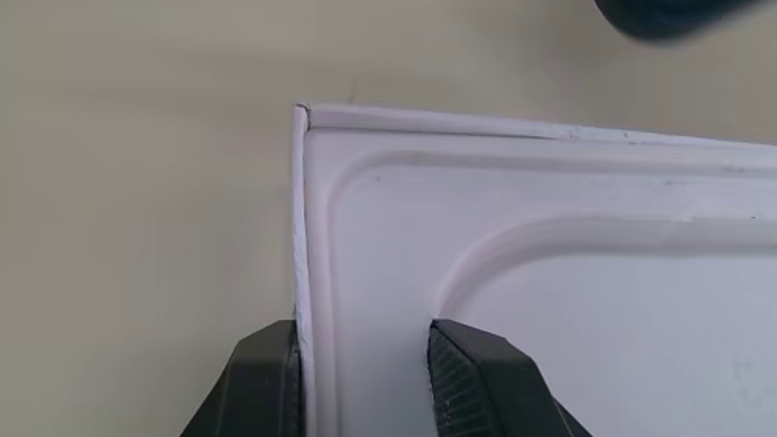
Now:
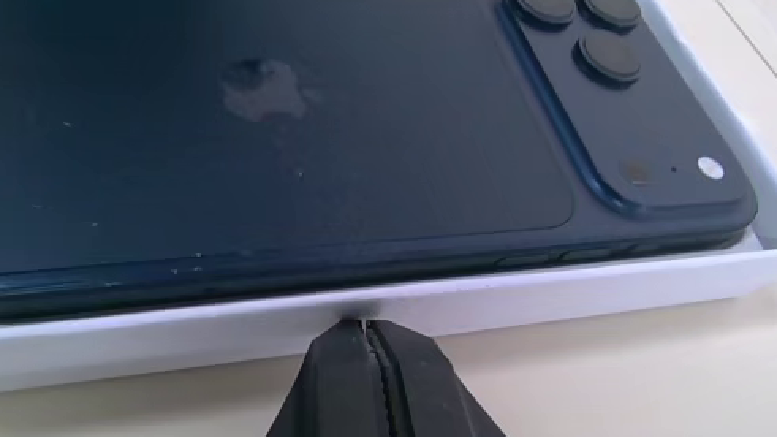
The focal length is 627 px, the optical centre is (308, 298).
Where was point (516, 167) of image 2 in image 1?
out of view
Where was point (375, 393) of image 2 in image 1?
on the gripper
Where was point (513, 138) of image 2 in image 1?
out of view
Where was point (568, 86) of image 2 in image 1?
out of view
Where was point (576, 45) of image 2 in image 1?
out of view
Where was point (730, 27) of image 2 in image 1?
out of view
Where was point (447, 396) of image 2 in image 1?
on the gripper
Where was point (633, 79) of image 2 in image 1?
out of view
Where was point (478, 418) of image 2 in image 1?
on the gripper
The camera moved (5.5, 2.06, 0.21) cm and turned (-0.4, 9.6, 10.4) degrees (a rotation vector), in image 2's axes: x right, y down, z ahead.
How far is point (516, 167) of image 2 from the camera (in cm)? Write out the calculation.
In image 1: out of view, so can't triangulate
Estimated depth ≈ 12.0 cm
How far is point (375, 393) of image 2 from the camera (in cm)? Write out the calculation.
In image 1: it moves with the camera, so can't triangulate
Estimated depth ≈ 7.4 cm
